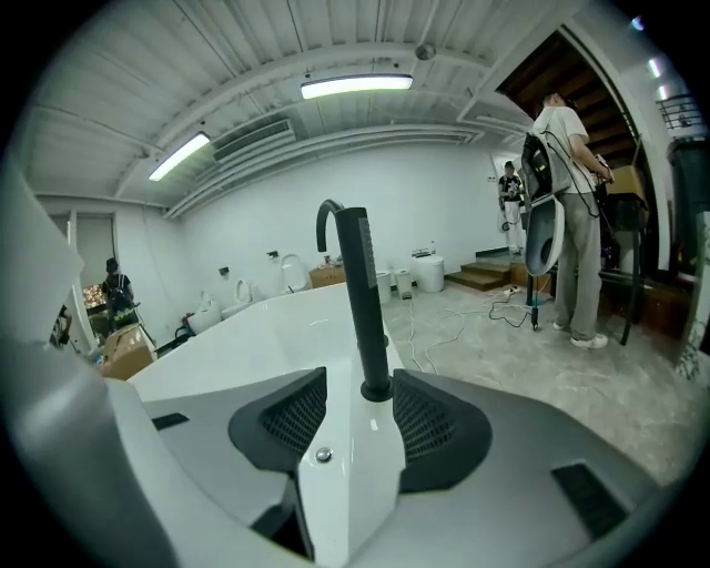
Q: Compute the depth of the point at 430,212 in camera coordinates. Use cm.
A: 302.1 cm
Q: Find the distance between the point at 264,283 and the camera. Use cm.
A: 331.1 cm
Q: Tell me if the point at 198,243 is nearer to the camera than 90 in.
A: no
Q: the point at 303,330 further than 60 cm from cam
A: yes
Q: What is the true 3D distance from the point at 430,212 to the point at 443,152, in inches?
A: 57.2 in
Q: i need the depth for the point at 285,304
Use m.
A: 1.154 m
